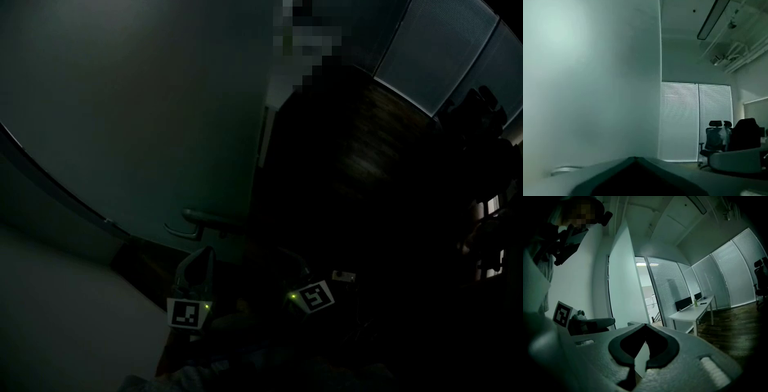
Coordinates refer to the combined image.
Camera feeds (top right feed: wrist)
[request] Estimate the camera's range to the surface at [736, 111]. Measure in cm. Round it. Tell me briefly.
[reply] The range from the camera to the surface at [736, 111] is 312cm.
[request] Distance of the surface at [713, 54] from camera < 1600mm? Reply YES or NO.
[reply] NO
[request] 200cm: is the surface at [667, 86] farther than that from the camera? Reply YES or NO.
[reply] YES
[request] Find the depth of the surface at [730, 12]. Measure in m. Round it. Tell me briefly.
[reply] In camera coordinates, the surface at [730, 12] has a depth of 2.08m.
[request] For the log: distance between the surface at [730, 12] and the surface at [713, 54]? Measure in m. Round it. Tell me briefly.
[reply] Taking depth into account, the surface at [730, 12] and the surface at [713, 54] are 1.48m apart.
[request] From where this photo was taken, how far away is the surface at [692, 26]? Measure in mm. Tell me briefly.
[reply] The surface at [692, 26] appears at a camera distance of 2979mm.
